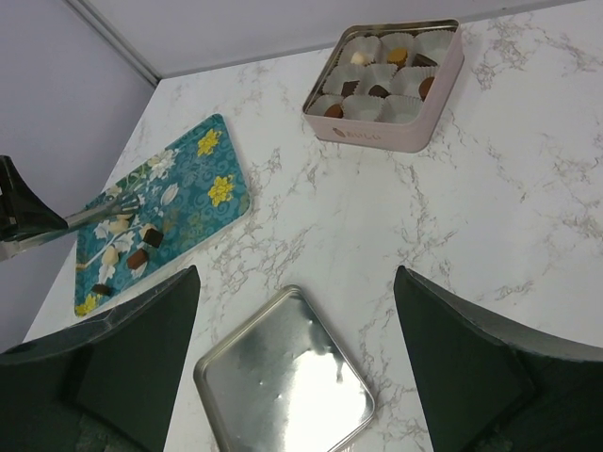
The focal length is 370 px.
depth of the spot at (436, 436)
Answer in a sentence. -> The spot at (436, 436) has a depth from the camera of 4.1 inches.
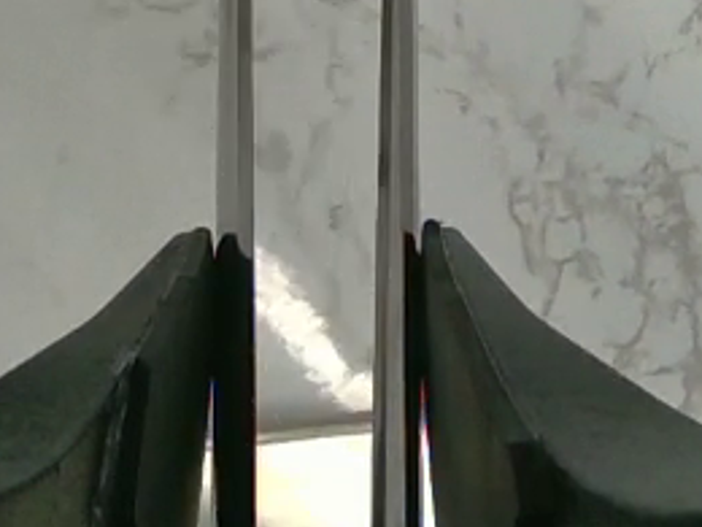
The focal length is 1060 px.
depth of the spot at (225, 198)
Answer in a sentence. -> The spot at (225, 198) has a depth from the camera of 13.4 inches.
